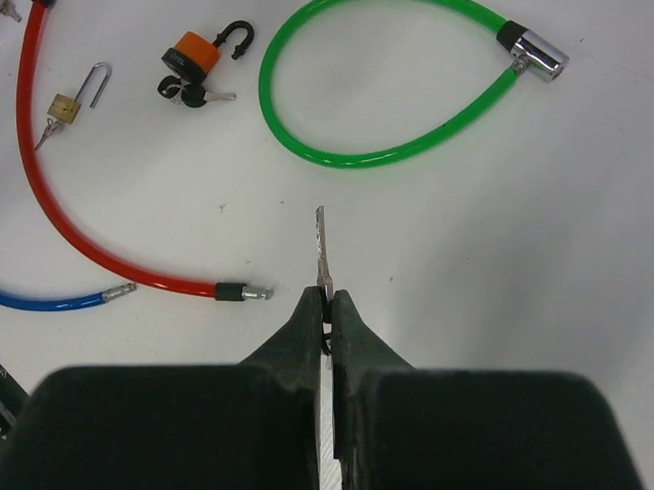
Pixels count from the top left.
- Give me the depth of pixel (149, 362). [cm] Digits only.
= 36.9
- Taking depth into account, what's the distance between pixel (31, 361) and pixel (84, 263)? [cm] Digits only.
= 11.4
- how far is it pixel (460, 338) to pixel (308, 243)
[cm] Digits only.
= 14.6
